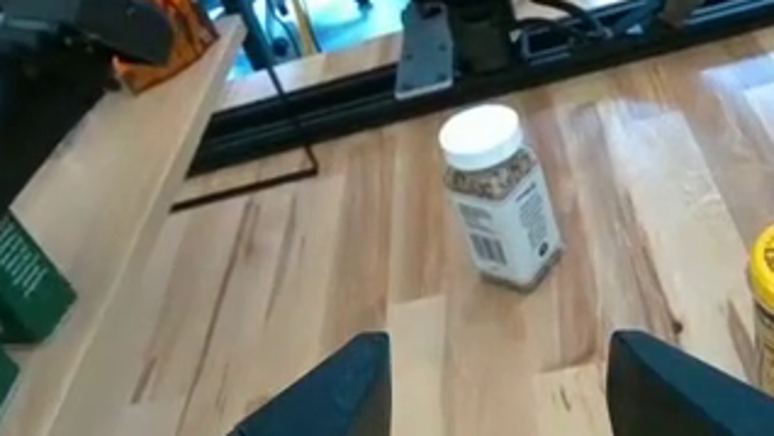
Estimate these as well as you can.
how wide the white-lidded jar is?
0.051 m.
What's the end-to-end length of the white-lidded jar?
0.112 m.
Please report the distance between the lens and the white-lidded jar.
0.434 m.
